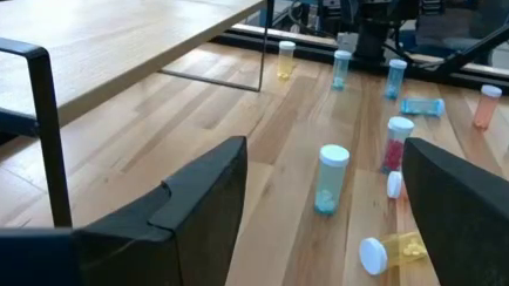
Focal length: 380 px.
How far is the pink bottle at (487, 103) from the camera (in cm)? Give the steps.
Physical size ~ 6.5 cm
Opposite edges: (481, 127), (492, 85)
Apparent size = sqrt((492 - 481)**2 + (127 - 85)**2) = 43 px
Distance from the camera = focal length * physical size / apparent size = 380 * 6.5 / 43 = 57.4 cm
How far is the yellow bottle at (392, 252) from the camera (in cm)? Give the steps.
Physical size ~ 2.4 cm
Opposite edges: (386, 236), (397, 265)
Apparent size = sqrt((397 - 386)**2 + (265 - 236)**2) = 31 px
Distance from the camera = focal length * physical size / apparent size = 380 * 2.4 / 31 = 29.4 cm
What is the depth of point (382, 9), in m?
0.577
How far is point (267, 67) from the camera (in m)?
0.696
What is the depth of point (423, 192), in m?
0.093
